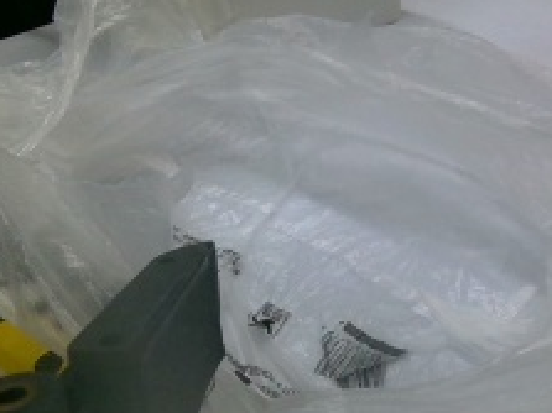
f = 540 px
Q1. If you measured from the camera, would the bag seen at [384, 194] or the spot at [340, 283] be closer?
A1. The spot at [340, 283]

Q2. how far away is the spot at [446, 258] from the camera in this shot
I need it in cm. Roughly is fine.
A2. About 22 cm

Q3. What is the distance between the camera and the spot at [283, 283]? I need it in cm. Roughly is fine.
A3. About 24 cm

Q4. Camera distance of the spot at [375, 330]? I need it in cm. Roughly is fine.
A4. About 21 cm

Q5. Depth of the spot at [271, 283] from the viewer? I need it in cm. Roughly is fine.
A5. About 24 cm

